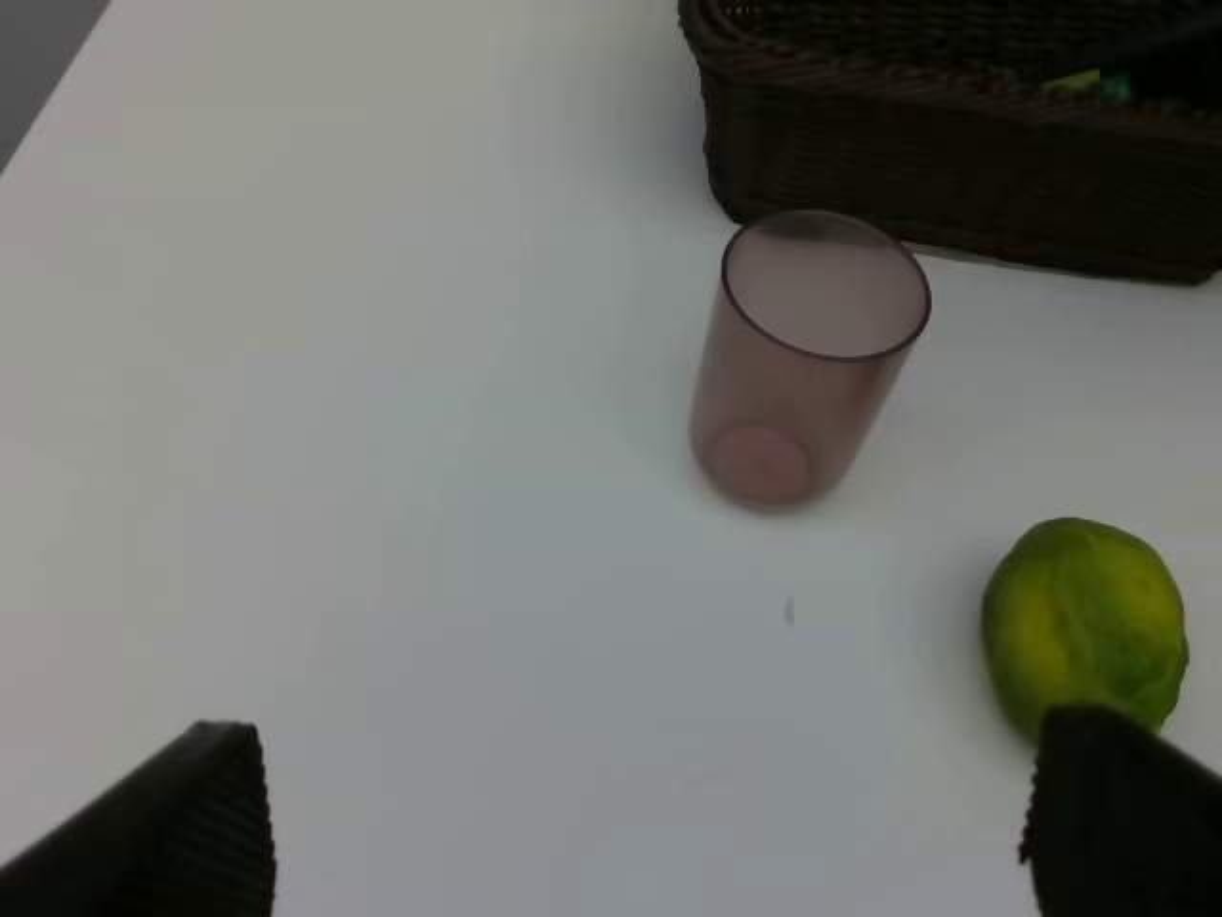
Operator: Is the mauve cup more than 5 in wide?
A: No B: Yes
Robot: A
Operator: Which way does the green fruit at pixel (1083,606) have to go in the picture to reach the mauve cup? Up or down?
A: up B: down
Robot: A
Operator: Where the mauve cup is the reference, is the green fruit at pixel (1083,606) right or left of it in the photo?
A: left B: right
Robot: B
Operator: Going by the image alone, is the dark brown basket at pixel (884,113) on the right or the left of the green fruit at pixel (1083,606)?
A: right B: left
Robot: B
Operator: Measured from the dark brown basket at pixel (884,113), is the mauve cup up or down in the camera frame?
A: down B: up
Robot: A
